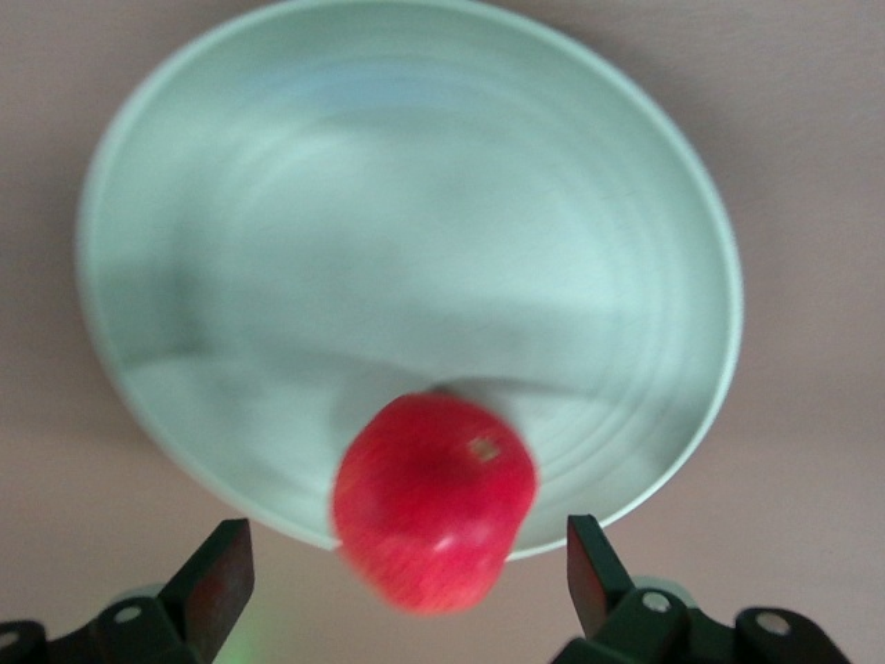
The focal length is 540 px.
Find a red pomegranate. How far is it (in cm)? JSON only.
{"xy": [433, 501], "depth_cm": 16.1}
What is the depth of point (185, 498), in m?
0.284
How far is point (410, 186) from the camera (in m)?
0.178
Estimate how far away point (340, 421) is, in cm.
23.4
